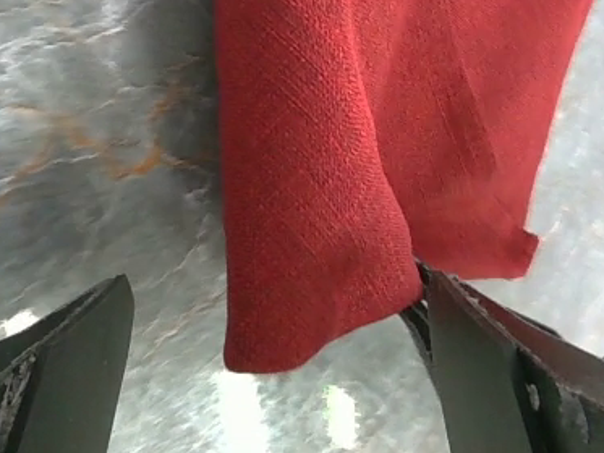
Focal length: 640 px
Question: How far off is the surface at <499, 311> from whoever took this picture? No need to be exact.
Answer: 117 mm

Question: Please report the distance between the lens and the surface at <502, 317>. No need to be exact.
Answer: 113 mm

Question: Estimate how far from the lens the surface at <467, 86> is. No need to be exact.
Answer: 242 mm

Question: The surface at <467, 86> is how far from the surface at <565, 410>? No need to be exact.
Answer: 183 mm

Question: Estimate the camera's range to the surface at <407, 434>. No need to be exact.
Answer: 302 mm

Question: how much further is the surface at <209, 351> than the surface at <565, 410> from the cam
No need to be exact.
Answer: 117 mm

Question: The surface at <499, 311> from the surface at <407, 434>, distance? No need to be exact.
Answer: 203 mm

